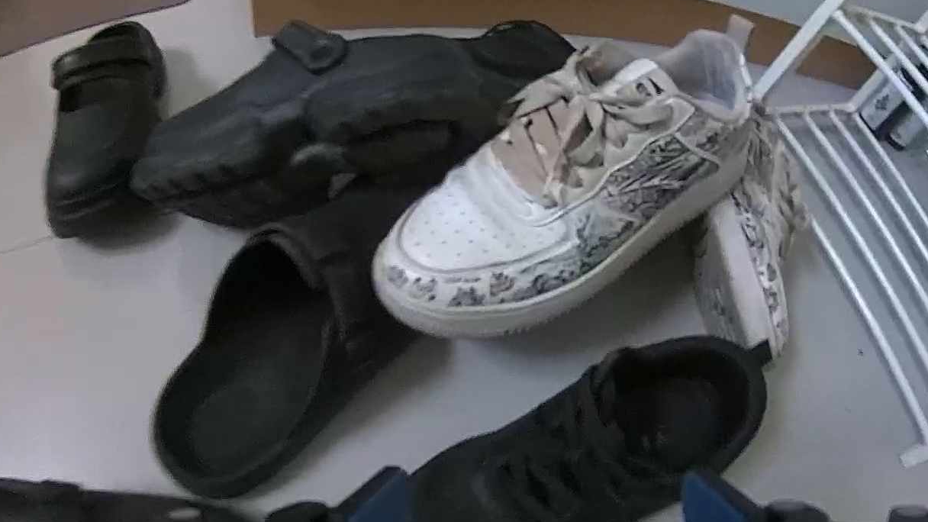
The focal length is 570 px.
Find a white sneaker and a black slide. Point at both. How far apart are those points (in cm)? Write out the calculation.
White sneaker: pixel (613, 150), depth ≈ 30.8 cm
Black slide: pixel (299, 330), depth ≈ 32.2 cm
Gap in the image plane ≈ 21.3 cm
Depth gap = 32.2 - 30.8 = 1.4 cm
Distance = √(gap in the image plane² + depth gap²) = √(21.3² + 1.4²) = 21.3 cm
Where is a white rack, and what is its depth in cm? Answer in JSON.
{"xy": [880, 236], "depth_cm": 62.1}
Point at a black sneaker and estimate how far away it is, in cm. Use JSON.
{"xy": [515, 509], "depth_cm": 30.0}
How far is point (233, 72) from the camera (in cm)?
45.6
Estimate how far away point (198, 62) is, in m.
0.45
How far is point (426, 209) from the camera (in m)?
0.31
